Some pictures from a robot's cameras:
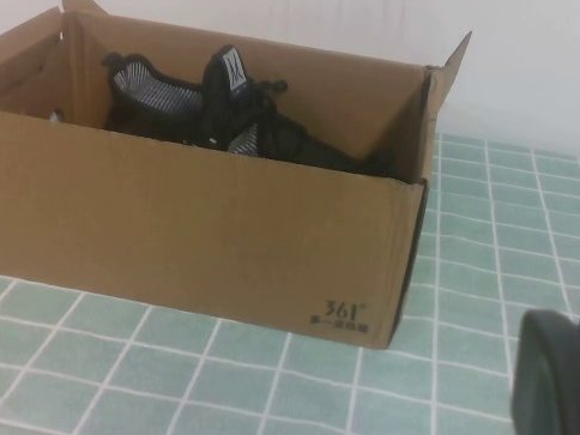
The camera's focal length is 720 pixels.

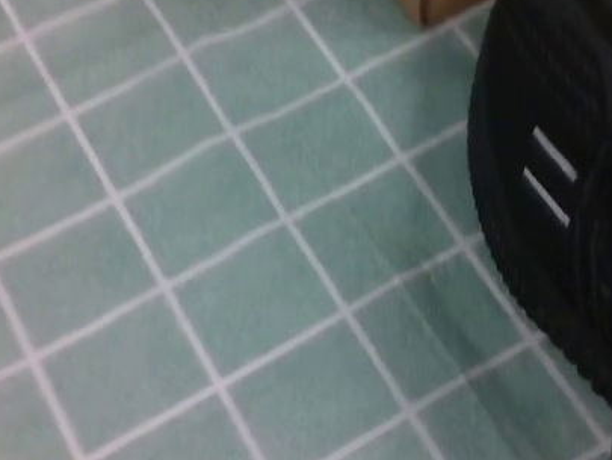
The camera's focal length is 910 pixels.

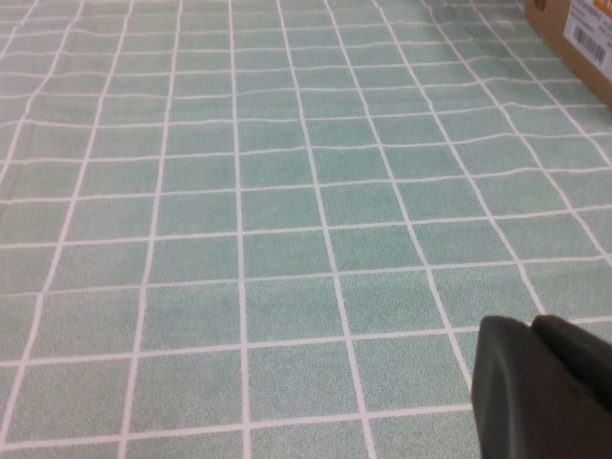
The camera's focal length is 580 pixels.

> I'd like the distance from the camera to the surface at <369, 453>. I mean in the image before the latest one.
The surface at <369, 453> appears at a camera distance of 28.1 cm.
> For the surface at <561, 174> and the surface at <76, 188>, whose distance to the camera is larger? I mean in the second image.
Looking at the surface at <561, 174> and the surface at <76, 188>, the one further back is the surface at <76, 188>.
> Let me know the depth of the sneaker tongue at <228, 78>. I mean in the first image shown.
Relative to the camera, the sneaker tongue at <228, 78> sits at a depth of 54.6 cm.
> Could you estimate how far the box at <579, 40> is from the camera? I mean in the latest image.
The box at <579, 40> lies at roughly 45.4 cm from the camera.
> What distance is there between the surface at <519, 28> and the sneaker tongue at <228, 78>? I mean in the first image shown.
Going straight from the surface at <519, 28> to the sneaker tongue at <228, 78> covers 33.9 cm.
